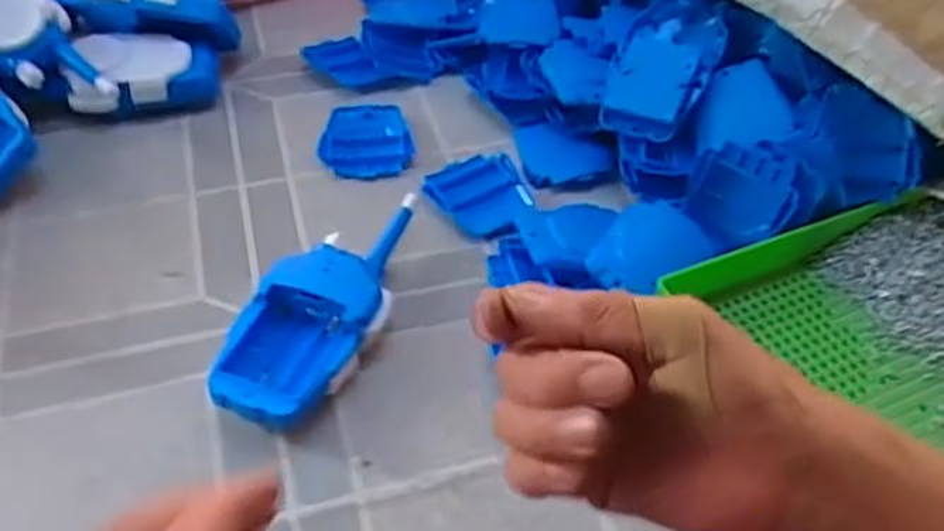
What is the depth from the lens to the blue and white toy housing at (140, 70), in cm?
56.4
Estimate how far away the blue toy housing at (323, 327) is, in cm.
44.6
